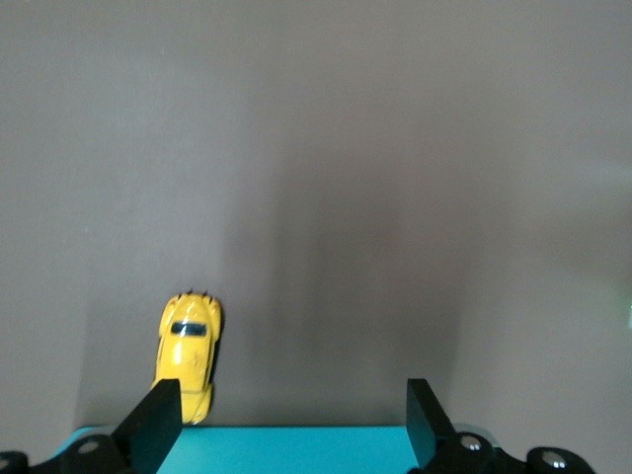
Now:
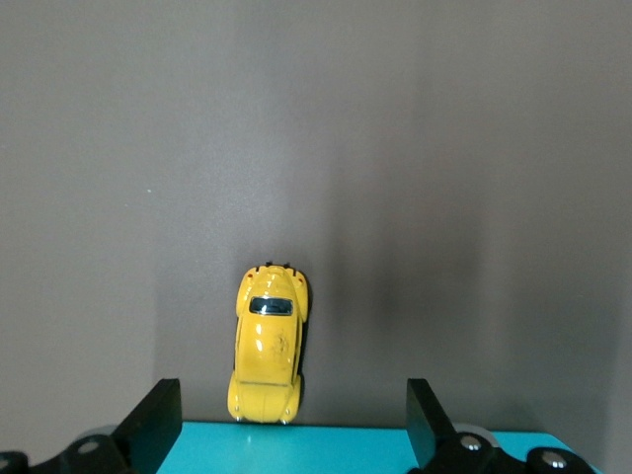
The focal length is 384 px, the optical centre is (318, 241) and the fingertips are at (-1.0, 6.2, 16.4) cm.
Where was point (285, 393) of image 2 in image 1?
[197, 399]
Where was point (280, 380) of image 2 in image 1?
[194, 388]
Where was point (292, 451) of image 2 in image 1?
[203, 449]
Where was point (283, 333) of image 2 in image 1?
[198, 350]
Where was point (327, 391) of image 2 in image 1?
[233, 397]
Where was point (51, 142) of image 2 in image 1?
out of view
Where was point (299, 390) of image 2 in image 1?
[210, 396]
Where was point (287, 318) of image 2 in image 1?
[202, 339]
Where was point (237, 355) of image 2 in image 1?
[158, 368]
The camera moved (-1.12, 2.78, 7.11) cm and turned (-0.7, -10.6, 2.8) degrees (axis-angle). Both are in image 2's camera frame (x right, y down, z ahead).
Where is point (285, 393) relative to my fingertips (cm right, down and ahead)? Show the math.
Same point in image 1: (197, 399)
Lens distortion: small
With the camera's turn undone = (197, 399) rotated by (0.7, 10.6, -2.8) degrees = (279, 392)
Disparity in x = 279 - 285 = -6 px, too small to triangulate
Depth ≈ 24.9 cm
Right of the camera = (x - centre x) * depth / focal length = (285 - 318) * 24.9 / 384 = -2.1 cm
Down from the camera = (y - centre y) * depth / focal length = (393 - 241) * 24.9 / 384 = 9.9 cm
From the fingertips = (right, down, depth) - fingertips = (-2.1, 9.9, 24.9) - (-1.0, 6.2, 16.4) = (-1.1, 3.7, 8.5) cm
Would the fingertips close on that exact spot? no
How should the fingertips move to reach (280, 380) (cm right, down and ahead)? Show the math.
Same point in image 1: (194, 388)
Lens distortion: small
With the camera's turn undone = (194, 388) rotated by (0.7, 10.6, -2.8) degrees = (276, 381)
Disparity in x = 276 - 280 = -4 px, too small to triangulate
Depth ≈ 24.0 cm
Right of the camera = (x - centre x) * depth / focal length = (280 - 318) * 24.0 / 384 = -2.4 cm
Down from the camera = (y - centre y) * depth / focal length = (380 - 241) * 24.0 / 384 = 8.7 cm
From the fingertips = (right, down, depth) - fingertips = (-2.4, 8.7, 24.0) - (-1.0, 6.2, 16.4) = (-1.4, 2.5, 7.6) cm
Would the fingertips close on that exact spot? no
